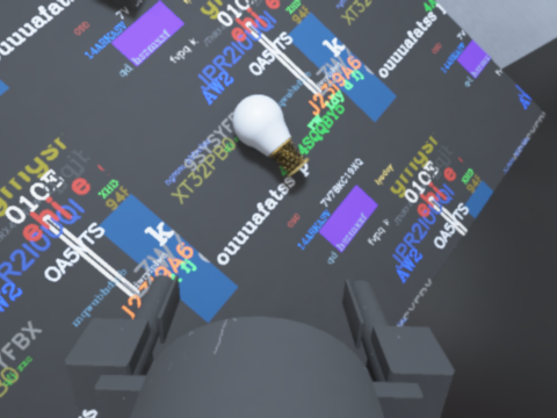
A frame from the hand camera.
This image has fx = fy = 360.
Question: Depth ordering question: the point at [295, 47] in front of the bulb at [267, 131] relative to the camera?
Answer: no

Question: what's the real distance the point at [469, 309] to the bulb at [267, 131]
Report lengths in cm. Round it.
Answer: 132 centimeters

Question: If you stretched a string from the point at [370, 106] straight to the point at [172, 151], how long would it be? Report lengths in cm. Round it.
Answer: 20 centimeters

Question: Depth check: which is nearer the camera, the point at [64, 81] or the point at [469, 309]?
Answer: the point at [64, 81]

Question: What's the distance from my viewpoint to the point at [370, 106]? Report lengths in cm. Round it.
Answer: 36 centimeters

